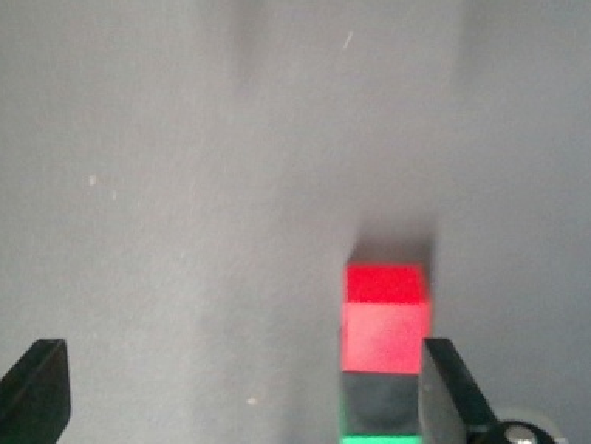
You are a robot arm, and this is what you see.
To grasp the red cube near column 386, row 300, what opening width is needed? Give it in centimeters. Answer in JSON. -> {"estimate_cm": 3.6}
